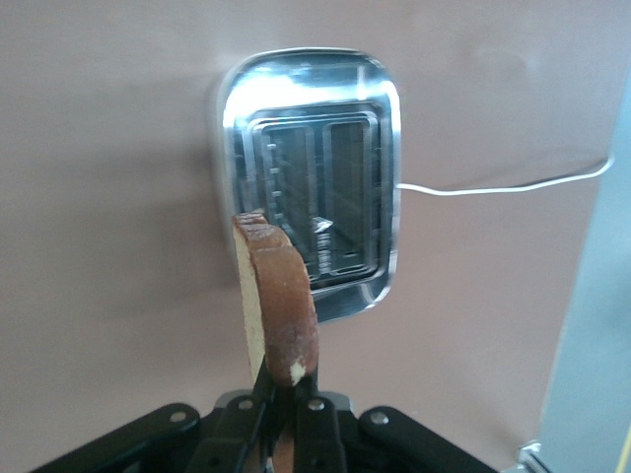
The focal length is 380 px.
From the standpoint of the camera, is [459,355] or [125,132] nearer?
[125,132]

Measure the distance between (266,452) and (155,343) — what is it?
1.488 ft

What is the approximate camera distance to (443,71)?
532 millimetres

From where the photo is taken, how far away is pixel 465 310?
69.7 cm

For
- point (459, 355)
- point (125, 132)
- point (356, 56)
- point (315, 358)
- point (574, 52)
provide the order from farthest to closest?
point (459, 355) → point (574, 52) → point (125, 132) → point (356, 56) → point (315, 358)

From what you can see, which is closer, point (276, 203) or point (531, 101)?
point (276, 203)

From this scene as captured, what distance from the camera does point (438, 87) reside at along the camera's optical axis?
1.763ft

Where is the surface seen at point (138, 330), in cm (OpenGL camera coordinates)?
(-24.1, -12.4, -50.9)

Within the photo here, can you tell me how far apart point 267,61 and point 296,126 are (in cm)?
5.3

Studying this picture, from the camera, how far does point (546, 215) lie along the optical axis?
0.69 metres

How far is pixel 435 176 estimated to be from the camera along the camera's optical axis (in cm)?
58.4

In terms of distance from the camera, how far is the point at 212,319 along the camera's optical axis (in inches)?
21.22

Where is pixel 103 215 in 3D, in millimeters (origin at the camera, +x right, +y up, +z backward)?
(-255, 27, -450)

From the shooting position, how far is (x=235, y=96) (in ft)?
0.95

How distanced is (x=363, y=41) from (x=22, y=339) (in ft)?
1.85

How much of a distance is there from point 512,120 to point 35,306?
71.5cm

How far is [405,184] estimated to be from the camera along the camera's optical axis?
571 mm

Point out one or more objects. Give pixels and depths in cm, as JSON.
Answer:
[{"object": "slice", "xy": [277, 306], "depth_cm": 13.5}]
